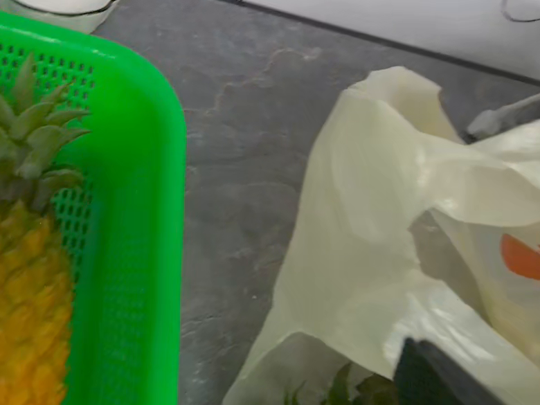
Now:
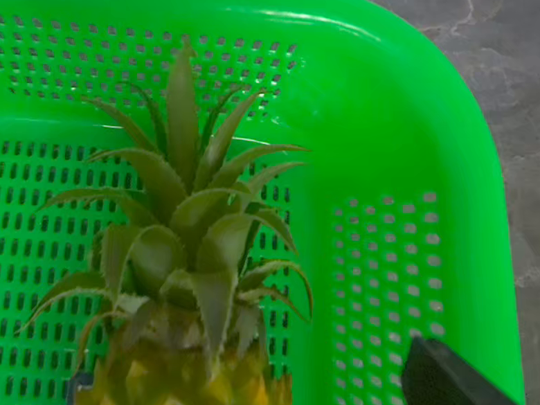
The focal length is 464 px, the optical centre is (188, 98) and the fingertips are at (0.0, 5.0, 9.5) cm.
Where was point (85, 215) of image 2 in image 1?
out of view
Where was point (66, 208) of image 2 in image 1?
out of view
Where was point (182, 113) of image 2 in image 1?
[23, 91]
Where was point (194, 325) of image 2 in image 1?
[12, 180]
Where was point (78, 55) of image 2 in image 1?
out of view
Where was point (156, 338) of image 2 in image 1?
out of view
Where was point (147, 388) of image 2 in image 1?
out of view
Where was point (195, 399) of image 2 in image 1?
[3, 203]
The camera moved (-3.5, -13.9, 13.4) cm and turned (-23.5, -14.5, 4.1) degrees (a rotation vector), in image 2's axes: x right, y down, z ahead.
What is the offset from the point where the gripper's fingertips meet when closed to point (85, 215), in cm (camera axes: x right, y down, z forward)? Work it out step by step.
In image 1: out of view, so can't triangulate
Depth: about 23.6 cm
Right of the camera: about -5.2 cm
Down from the camera: about 5.5 cm
From the fingertips = (right, down, depth) - fingertips = (-5.2, 5.5, 23.6) - (0.0, 5.0, 9.5) = (-5.2, 0.5, 14.1) cm
Between the fingers? no
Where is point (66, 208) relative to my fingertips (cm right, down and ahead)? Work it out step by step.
In image 1: out of view, so can't triangulate
Depth: about 23.6 cm
Right of the camera: about -6.2 cm
Down from the camera: about 5.2 cm
From the fingertips = (right, down, depth) - fingertips = (-6.2, 5.2, 23.6) - (0.0, 5.0, 9.5) = (-6.2, 0.2, 14.1) cm
Between the fingers? no
